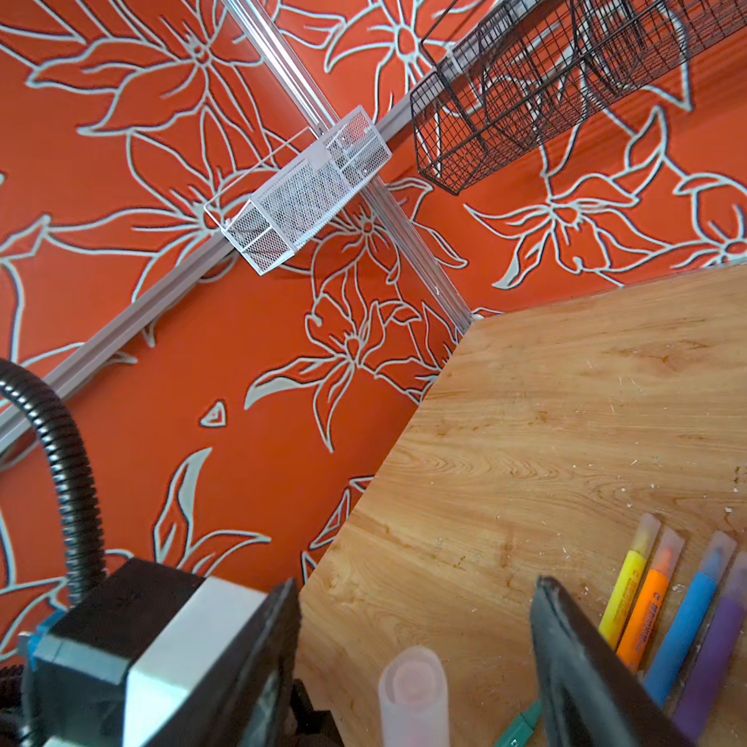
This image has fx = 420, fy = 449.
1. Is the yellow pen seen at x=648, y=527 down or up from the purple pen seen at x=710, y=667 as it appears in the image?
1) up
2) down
1) up
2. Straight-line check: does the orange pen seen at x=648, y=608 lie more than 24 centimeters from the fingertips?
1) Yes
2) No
1) Yes
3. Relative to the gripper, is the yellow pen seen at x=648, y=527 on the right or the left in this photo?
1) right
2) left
1) right
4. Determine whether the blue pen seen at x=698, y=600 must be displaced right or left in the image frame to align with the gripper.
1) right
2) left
2) left
